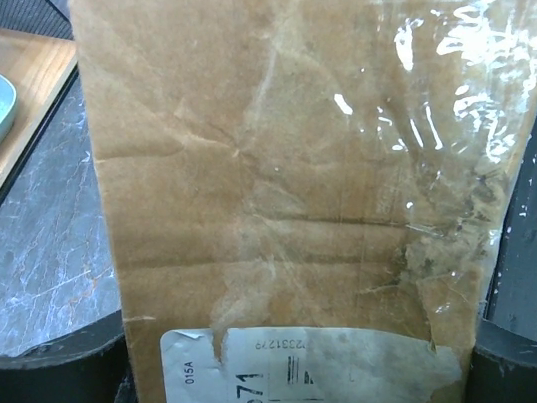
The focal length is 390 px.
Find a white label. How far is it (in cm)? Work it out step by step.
Position in the image: (295, 396)
Edges: (166, 396), (429, 396)
Size in the image = 429 − 166 = 263 px
True size ≈ 5.4 cm
Depth = focal length × true size ÷ size in the image = 390 × 5.4 ÷ 263 = 8.0 cm
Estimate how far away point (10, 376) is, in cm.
5.0
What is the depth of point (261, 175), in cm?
6.5
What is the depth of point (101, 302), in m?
0.325
